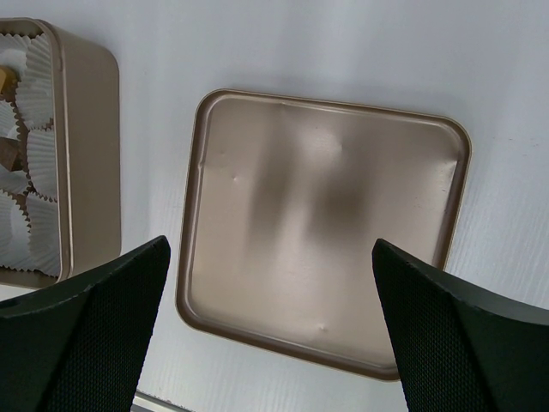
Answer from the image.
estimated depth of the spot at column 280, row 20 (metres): 0.23
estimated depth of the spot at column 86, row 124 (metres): 0.23
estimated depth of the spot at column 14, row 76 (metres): 0.27
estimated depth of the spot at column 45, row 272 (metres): 0.27
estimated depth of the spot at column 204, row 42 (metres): 0.24
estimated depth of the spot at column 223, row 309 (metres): 0.27
